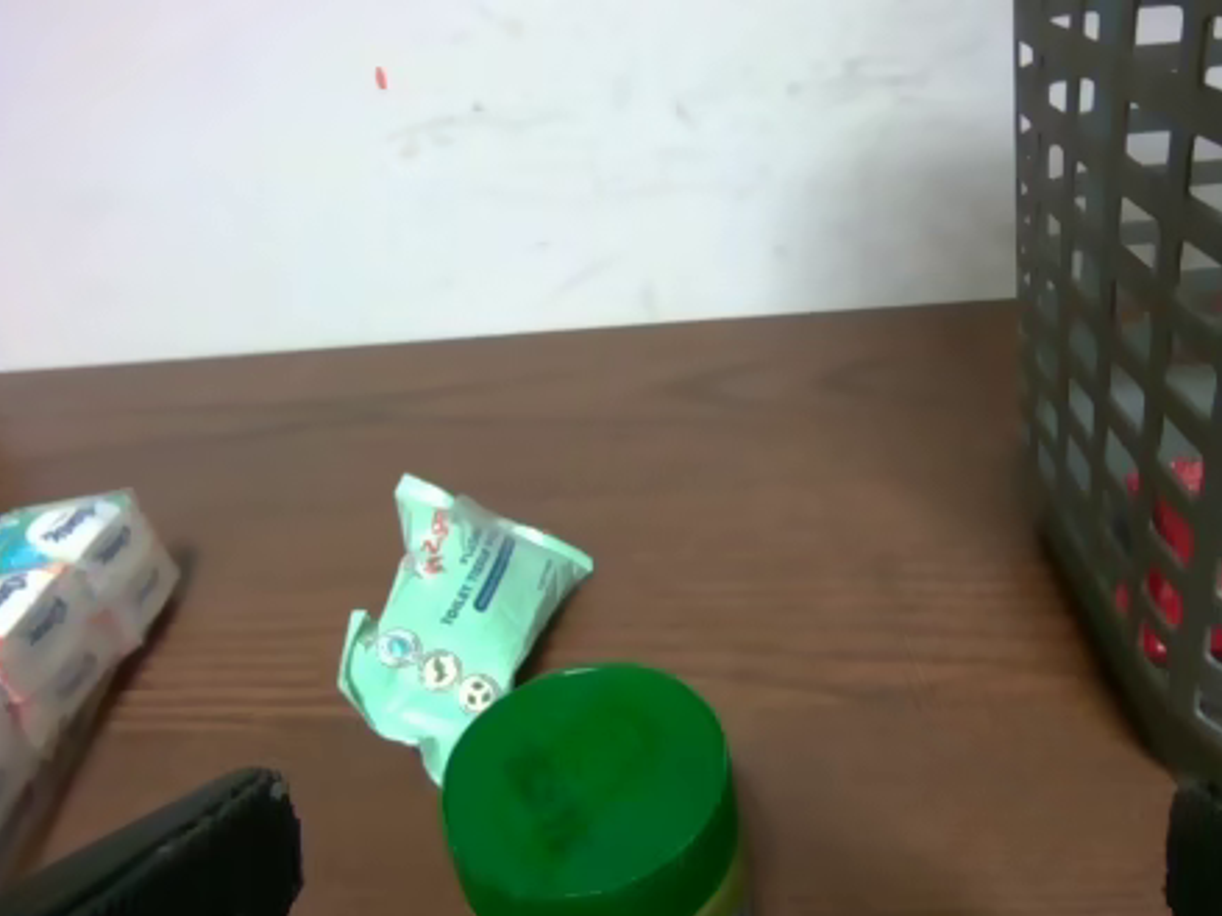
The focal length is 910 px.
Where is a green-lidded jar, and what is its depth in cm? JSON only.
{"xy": [591, 794], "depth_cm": 20.1}
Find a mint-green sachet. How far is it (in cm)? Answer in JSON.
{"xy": [457, 616], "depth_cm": 31.5}
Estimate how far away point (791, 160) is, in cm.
55.9
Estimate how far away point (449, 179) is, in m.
0.566
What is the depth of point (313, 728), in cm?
33.4
